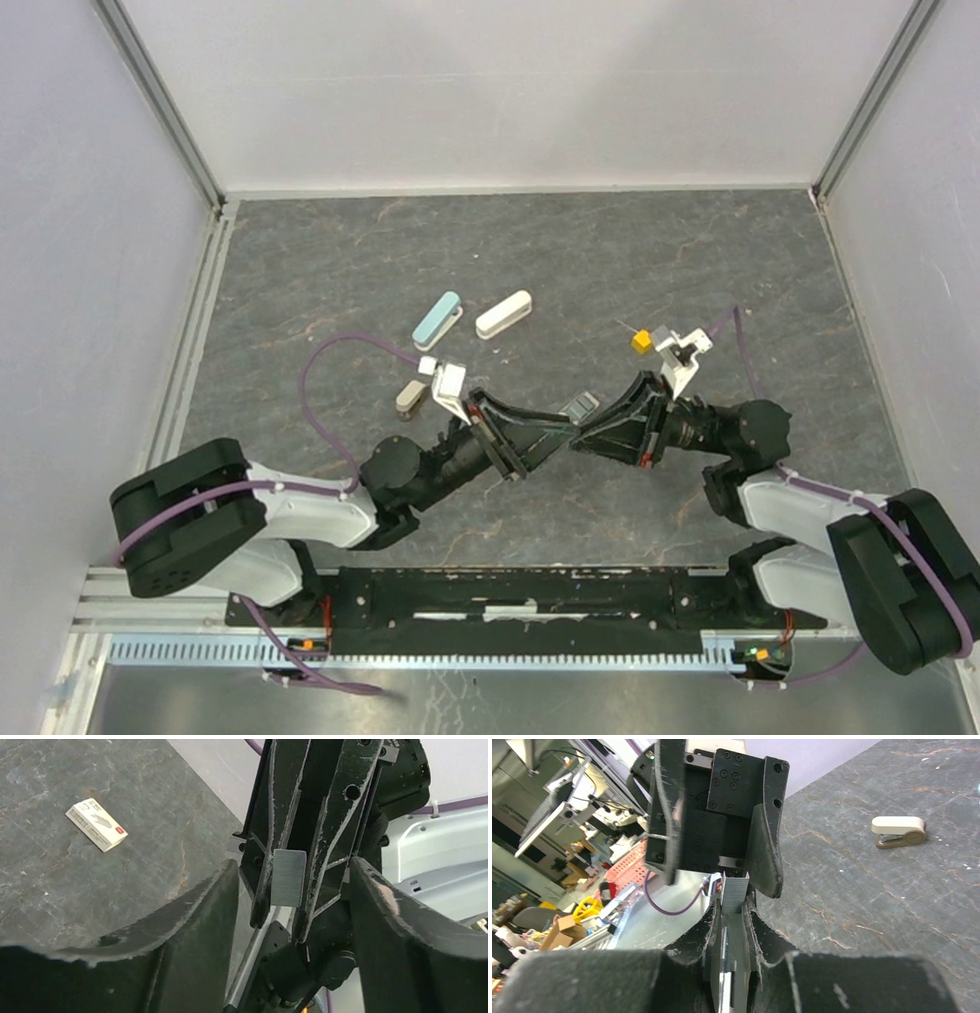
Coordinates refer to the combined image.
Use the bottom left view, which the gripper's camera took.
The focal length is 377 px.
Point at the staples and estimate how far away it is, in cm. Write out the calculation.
Pixel: (289, 876)
Endpoints: (285, 907), (290, 849)
Apparent size = sqrt((290 - 285)^2 + (907 - 849)^2) = 58 px
Actual size: about 2.4 cm
Depth = focal length * actual size / apparent size = 377 * 2.4 / 58 = 15.6 cm
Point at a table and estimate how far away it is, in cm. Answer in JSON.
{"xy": [9, 786], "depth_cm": 34.7}
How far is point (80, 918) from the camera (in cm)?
32.0
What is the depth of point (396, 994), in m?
0.078
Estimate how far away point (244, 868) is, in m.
0.211
